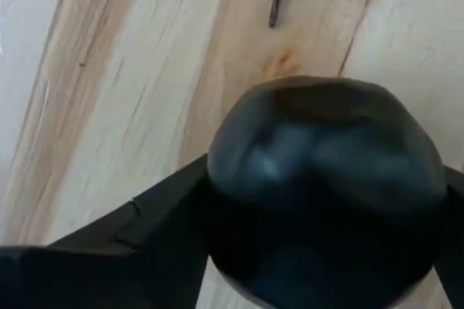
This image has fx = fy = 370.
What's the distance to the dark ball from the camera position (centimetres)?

7.2 cm

